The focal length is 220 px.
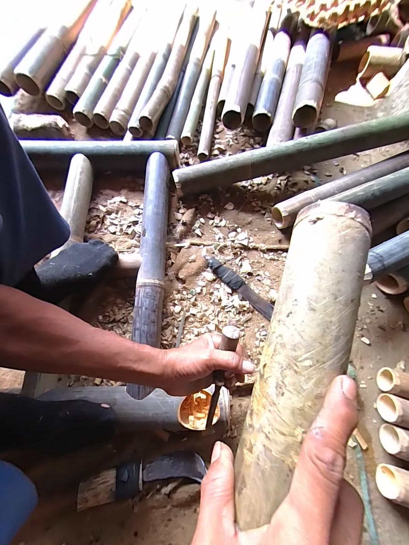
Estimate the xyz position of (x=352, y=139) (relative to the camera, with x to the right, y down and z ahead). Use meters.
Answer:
(0.383, -0.345, 0.567)

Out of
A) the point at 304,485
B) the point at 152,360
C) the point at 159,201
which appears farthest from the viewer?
the point at 159,201

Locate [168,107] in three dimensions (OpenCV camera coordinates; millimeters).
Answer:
(-110, -508, 675)

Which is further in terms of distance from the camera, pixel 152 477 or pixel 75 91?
pixel 75 91

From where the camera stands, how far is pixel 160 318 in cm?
49.7

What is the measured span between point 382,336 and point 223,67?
0.97m

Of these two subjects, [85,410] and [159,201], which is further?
[159,201]

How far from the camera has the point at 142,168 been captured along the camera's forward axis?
619 millimetres

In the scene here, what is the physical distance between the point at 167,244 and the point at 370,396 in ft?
1.98

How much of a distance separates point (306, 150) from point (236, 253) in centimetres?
32.5

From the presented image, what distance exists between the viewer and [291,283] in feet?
0.62

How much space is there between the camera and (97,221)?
59.8cm

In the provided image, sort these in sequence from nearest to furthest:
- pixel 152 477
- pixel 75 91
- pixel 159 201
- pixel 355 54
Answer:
pixel 152 477 → pixel 159 201 → pixel 75 91 → pixel 355 54

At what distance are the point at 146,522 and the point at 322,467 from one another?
50.6 centimetres

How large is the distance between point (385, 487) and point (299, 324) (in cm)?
52.5

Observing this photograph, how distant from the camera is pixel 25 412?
0.36 m

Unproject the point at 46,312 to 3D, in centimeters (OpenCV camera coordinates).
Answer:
(-19.7, 5.0, 27.4)

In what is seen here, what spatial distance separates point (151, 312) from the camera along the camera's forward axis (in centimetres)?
47.5

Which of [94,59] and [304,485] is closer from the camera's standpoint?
[304,485]

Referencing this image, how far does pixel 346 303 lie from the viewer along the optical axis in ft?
0.55

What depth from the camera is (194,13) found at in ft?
2.52

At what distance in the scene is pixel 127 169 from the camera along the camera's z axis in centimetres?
62.9

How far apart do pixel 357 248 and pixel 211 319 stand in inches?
15.78
